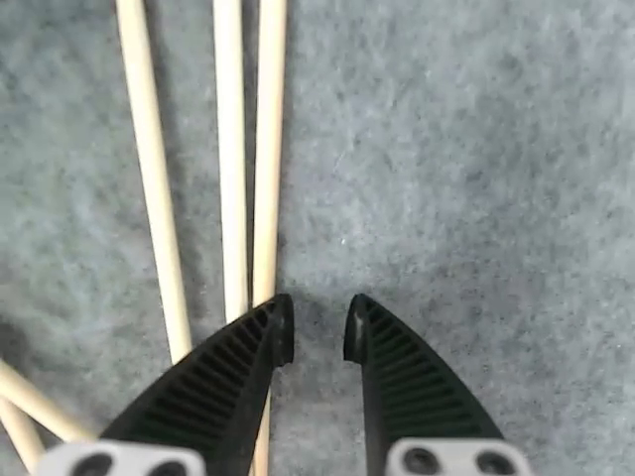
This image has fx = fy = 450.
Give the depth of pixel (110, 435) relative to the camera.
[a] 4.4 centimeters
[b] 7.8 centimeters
[b]
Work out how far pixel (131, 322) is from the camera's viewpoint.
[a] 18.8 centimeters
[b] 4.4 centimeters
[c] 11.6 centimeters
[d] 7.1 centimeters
[c]
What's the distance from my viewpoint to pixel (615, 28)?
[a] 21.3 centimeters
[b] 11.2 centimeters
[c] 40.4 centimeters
[b]
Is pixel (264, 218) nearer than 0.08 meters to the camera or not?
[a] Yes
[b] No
[b]
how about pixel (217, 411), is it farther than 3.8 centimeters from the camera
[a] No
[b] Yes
[b]
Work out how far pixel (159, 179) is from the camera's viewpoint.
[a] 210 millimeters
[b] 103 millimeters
[b]
